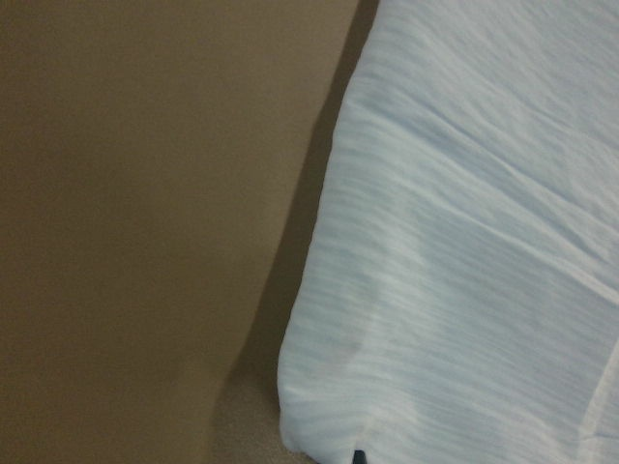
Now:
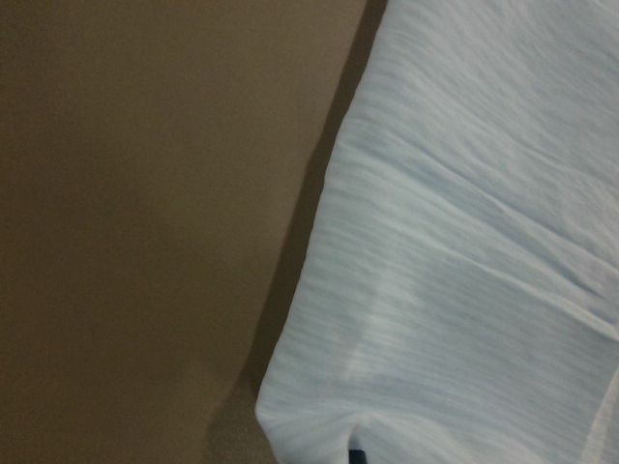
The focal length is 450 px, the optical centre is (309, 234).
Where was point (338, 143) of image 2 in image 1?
[346, 100]
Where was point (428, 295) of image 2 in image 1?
[436, 257]
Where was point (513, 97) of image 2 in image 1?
[521, 58]
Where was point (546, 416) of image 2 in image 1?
[552, 381]
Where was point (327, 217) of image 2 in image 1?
[335, 175]
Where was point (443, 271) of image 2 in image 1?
[450, 233]
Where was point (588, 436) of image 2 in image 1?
[593, 402]
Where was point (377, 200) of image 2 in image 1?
[385, 159]
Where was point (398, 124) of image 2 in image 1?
[407, 82]
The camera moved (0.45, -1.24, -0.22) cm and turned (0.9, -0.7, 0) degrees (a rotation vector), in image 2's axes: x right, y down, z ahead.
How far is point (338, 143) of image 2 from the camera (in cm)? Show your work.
In image 1: (346, 100)
Lens distortion: small
With the camera's turn undone = (346, 100) rotated by (-0.9, 0.7, 0) degrees = (351, 108)
Shift in y = 108 - 143 = -35 px
Pixels from centre = 108 - 234 = -126 px
Depth = (focal length · move down - pixels from centre · move ahead) / shift = (450 · (-1.24) - (-126) · (-0.22)) / (-35) = (-558 - 27.72) / (-35) = -585.72 / (-35) = 16.7 cm
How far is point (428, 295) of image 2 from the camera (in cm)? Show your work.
In image 1: (436, 257)
Lens distortion: small
With the camera's turn undone = (436, 257) rotated by (-0.9, 0.7, 0) degrees = (442, 264)
Shift in y = 264 - 295 = -31 px
Pixels from centre = 264 - 234 = 30 px
Depth = (focal length · move down - pixels from centre · move ahead) / shift = (450 · (-1.24) - 30 · (-0.22)) / (-31) = (-558 - (-6.6)) / (-31) = -551.4 / (-31) = 17.8 cm
